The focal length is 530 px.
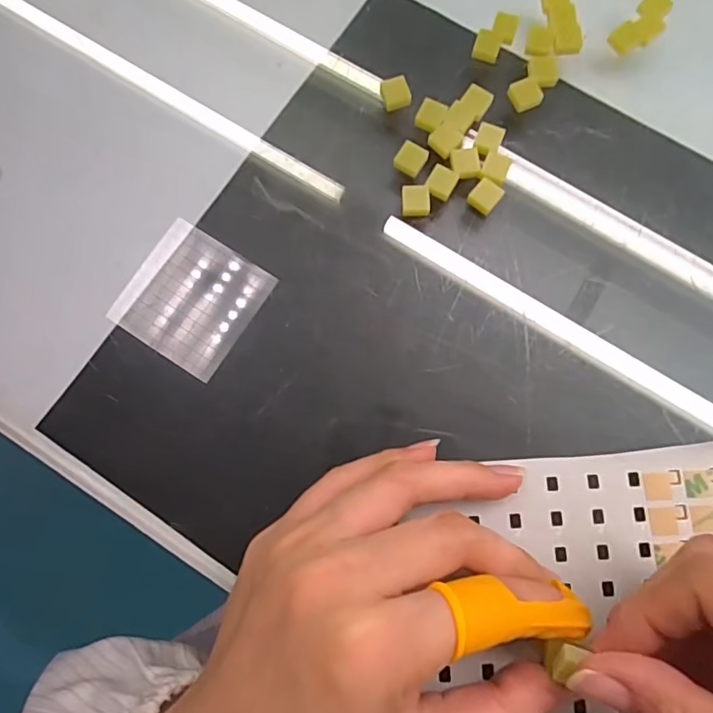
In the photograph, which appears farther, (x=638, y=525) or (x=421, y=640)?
(x=638, y=525)

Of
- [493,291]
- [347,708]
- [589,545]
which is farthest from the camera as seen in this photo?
[493,291]

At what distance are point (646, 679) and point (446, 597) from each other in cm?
5.5

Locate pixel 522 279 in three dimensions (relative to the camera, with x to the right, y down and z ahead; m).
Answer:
(0.308, -0.143, 0.982)

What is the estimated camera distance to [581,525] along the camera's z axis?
18.8cm

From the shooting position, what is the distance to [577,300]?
963mm

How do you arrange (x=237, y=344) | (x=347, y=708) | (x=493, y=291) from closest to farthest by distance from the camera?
(x=347, y=708), (x=493, y=291), (x=237, y=344)

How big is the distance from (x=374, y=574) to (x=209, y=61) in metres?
1.122

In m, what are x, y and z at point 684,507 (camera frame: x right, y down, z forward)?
(0.116, 0.053, 0.189)

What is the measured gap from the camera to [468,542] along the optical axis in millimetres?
156

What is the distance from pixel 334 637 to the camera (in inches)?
5.15

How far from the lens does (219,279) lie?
8.257ft

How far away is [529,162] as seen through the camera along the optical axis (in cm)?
91.6

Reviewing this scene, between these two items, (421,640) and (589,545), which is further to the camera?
(589,545)

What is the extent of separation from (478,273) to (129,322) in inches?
78.62

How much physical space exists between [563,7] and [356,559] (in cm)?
23.0

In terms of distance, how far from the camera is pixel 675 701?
0.135 meters

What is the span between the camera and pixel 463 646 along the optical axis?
138mm

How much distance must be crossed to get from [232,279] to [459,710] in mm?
2488

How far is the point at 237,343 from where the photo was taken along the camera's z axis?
2505mm

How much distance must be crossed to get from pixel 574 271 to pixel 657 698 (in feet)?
2.988

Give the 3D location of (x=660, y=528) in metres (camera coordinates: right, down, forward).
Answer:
(0.106, 0.060, 0.187)

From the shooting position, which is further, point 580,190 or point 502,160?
point 580,190
